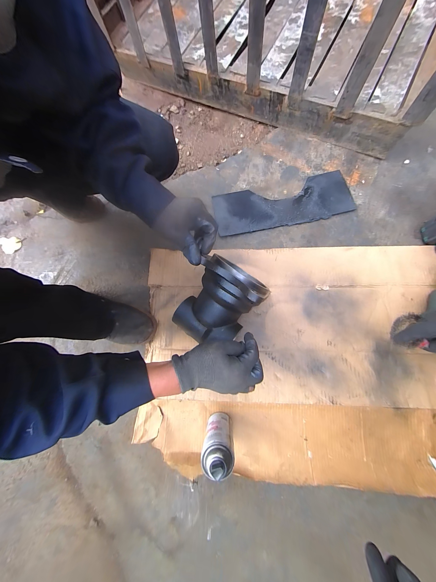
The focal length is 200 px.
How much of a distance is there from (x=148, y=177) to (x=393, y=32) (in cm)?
89.2

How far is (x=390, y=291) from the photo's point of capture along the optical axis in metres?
0.514

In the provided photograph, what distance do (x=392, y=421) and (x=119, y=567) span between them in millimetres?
672

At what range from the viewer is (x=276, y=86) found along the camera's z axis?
0.572 meters

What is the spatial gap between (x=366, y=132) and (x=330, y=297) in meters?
0.483

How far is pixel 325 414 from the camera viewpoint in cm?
46.7

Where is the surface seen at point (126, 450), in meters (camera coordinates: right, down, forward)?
(-0.220, 0.382, 0.478)

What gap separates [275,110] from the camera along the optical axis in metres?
0.619

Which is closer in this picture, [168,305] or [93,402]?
[93,402]

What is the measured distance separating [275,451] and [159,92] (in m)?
1.228

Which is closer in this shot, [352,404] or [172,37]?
[352,404]

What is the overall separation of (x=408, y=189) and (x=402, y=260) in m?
0.230

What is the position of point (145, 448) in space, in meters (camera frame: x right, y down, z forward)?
(-0.172, 0.371, 0.471)

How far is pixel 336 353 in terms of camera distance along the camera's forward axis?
19.31 inches

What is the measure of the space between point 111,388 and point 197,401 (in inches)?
10.47

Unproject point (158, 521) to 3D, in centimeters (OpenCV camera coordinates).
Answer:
(-13.1, 50.8, 43.9)

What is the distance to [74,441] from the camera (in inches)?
19.30

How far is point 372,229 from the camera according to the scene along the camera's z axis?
56.2 cm

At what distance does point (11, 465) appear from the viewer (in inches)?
19.18

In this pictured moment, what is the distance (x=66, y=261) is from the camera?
0.606 meters

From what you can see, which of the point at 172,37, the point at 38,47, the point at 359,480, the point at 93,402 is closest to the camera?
the point at 38,47

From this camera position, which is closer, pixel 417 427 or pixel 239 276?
pixel 239 276

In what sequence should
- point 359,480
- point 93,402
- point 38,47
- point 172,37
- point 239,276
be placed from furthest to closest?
point 172,37, point 359,480, point 239,276, point 93,402, point 38,47
